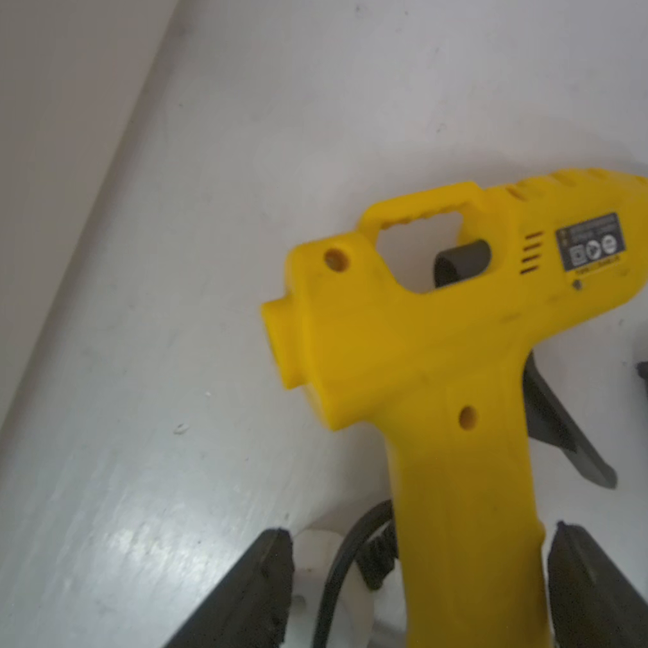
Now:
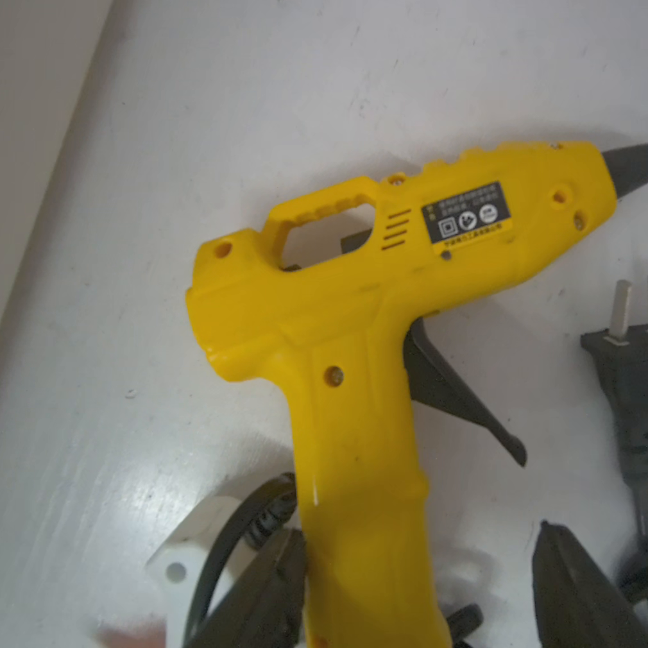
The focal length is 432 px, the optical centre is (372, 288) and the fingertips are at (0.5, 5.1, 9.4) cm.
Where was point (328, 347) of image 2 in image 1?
[463, 384]
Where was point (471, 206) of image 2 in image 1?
[596, 235]
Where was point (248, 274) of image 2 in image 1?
[377, 294]
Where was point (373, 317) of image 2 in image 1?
[508, 349]
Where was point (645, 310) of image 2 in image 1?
out of view
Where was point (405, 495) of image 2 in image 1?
[529, 540]
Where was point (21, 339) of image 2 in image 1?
[47, 370]
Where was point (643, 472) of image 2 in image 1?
out of view
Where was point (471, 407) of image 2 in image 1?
[573, 438]
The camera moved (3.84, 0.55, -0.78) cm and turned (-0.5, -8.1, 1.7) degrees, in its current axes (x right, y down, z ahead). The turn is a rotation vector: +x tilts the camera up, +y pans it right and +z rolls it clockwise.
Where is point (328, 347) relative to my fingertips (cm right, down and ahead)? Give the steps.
Same point in image 1: (463, 384)
Lens distortion: small
Without the rotation = (463, 384) rotated by (0.5, 8.1, -1.7) degrees = (532, 380)
Shift in x = 532 − 328 = 204 px
Pixels from centre = 532 − 372 = 160 px
Depth = (focal length × move right − pixels from centre × move ahead) ÷ shift = (432 × 3.84 − 160 × (-0.78)) ÷ 204 = (1658.88 − (-124.8)) ÷ 204 = 1783.68 ÷ 204 = 8.7 cm
Right of the camera = (x − centre x) × depth ÷ focal length = (328 − 372) × 8.7 ÷ 432 = -0.9 cm
Down from the camera = (y − centre y) × depth ÷ focal length = (347 − 288) × 8.7 ÷ 432 = 1.2 cm
From the fingertips = (right, down, depth) − fingertips = (-0.9, 1.2, 8.7) − (0.5, 5.1, 9.4) = (-1.4, -3.9, -0.7) cm
Would the fingertips close on that exact spot? no
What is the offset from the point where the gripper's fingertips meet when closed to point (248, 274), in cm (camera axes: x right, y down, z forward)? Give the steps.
Same point in image 1: (377, 294)
Lens distortion: small
Without the rotation = (377, 294) rotated by (0.5, 8.1, -1.7) degrees = (439, 289)
Shift in x = 439 − 248 = 191 px
Pixels from centre = 439 − 372 = 67 px
Depth = (focal length × move right − pixels from centre × move ahead) ÷ shift = (432 × 3.84 − 67 × (-0.78)) ÷ 191 = (1658.88 − (-52.26)) ÷ 191 = 1711.14 ÷ 191 = 9.0 cm
Right of the camera = (x − centre x) × depth ÷ focal length = (248 − 372) × 9.0 ÷ 432 = -2.6 cm
Down from the camera = (y − centre y) × depth ÷ focal length = (274 − 288) × 9.0 ÷ 432 = -0.3 cm
From the fingertips = (right, down, depth) − fingertips = (-2.6, -0.3, 9.0) − (0.5, 5.1, 9.4) = (-3.1, -5.4, -0.4) cm
Would the fingertips close on that exact spot? no
